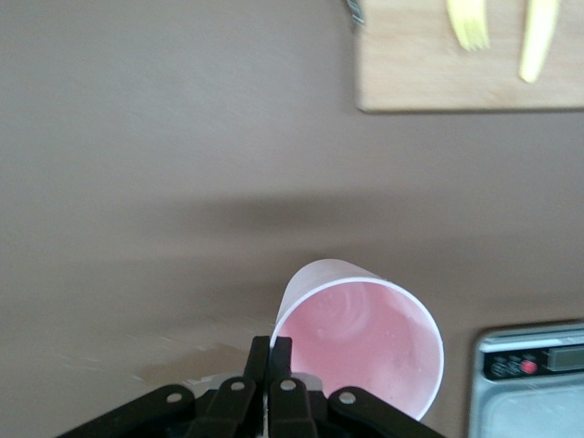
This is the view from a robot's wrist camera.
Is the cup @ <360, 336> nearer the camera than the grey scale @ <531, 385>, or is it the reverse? the cup
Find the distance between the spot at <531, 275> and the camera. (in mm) 338 millimeters
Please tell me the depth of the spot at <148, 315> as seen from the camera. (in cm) 30.8 centimeters
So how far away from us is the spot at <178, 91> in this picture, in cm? 27.6 centimeters
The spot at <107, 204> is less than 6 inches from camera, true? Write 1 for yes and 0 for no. 0
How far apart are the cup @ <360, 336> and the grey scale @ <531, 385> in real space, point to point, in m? 0.233 meters
